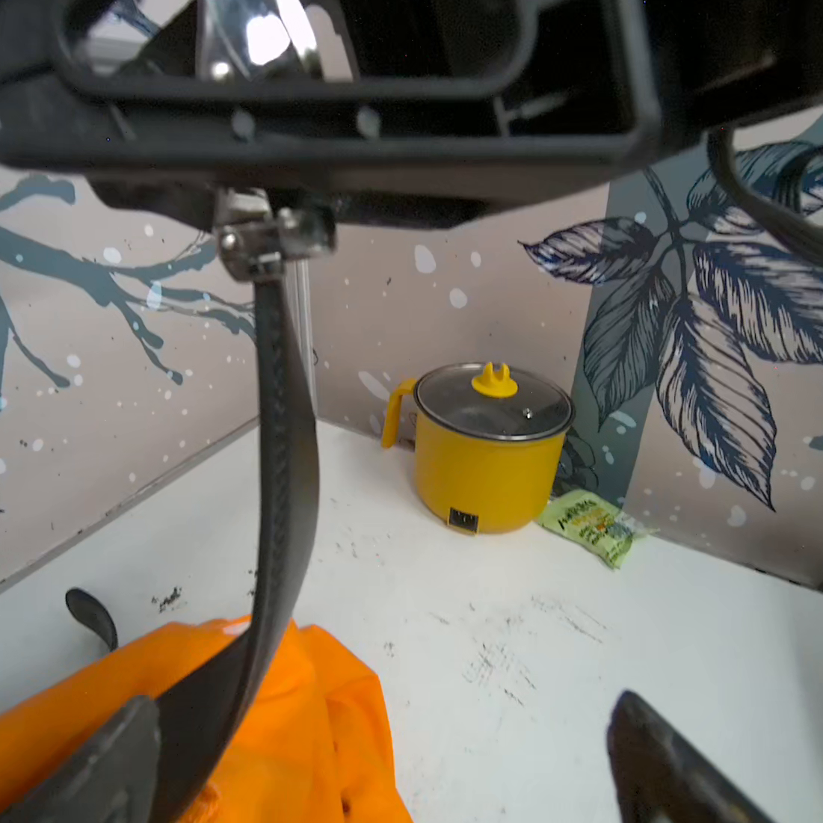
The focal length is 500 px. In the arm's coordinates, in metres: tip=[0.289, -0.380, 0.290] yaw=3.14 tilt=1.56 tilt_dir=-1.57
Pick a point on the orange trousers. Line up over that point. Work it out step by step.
Orange trousers: at (300, 816)
Going straight down, the gripper lands at: (379, 713)
Offset right in the image ≈ -0.041 m
Offset up in the image ≈ 0.085 m (measured in the arm's xy plane; from this camera angle, the point appears below the landing spot)
Image right, in the arm's axes = (cos(yaw), sin(yaw)) = (cos(3.14), sin(3.14)) = (-1.000, 0.002)
Image up, in the arm's axes = (-sin(yaw), cos(yaw)) = (-0.002, -1.000)
Move = offset right × image right + offset up × image up = -0.041 × (-1.000, 0.002) + 0.085 × (-0.002, -1.000) = (0.041, -0.085) m
Goal = tip + move = (0.289, -0.380) + (0.041, -0.085) = (0.330, -0.465) m
Length of the move = √(0.041² + (-0.085)²) = 0.094 m
Lined up to begin with (within 0.02 m)? 0.094 ≥ 0.02, so no
